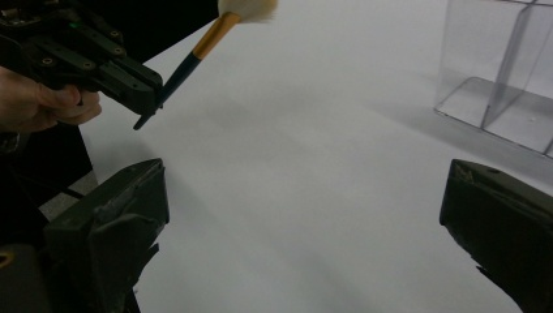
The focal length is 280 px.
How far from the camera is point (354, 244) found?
20.0 cm

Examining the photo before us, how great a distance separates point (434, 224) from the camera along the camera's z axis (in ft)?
0.629

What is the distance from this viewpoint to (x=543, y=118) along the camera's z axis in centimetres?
18.1

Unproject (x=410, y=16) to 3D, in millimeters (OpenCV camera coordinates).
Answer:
(172, -180, 361)

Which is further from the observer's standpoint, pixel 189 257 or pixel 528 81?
pixel 189 257

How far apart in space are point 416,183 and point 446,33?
4.27 inches

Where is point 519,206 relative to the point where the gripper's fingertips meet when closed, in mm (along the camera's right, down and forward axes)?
(48, 5, -47)

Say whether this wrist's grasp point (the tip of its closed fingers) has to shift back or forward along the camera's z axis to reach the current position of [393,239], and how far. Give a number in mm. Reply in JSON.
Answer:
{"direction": "forward", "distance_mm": 81}

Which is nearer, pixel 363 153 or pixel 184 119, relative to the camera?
pixel 363 153

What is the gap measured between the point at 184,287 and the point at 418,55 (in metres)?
0.322

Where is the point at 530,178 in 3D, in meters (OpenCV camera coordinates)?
(0.173, 0.015, 0.192)

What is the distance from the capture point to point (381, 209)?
0.689 feet

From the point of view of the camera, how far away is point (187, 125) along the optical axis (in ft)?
1.151

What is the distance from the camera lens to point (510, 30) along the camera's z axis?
6.43 inches

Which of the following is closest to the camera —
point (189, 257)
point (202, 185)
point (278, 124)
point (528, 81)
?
point (528, 81)

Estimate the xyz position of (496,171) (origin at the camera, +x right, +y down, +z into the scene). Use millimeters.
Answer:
(62, 4, 79)

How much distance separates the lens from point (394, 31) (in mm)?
348

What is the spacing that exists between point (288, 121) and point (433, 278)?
18.9cm

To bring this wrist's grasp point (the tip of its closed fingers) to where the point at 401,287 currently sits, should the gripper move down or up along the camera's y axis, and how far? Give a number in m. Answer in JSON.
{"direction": "down", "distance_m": 0.075}

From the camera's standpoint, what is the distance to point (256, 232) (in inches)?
8.98

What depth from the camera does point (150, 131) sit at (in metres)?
0.367

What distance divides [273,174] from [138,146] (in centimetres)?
19.4

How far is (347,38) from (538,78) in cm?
23.8

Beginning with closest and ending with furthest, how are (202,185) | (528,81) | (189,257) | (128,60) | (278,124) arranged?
(528,81) < (128,60) < (189,257) < (202,185) < (278,124)

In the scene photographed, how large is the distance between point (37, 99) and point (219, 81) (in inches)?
8.59

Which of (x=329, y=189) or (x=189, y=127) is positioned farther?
(x=189, y=127)

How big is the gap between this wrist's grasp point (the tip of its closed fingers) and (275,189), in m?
0.140
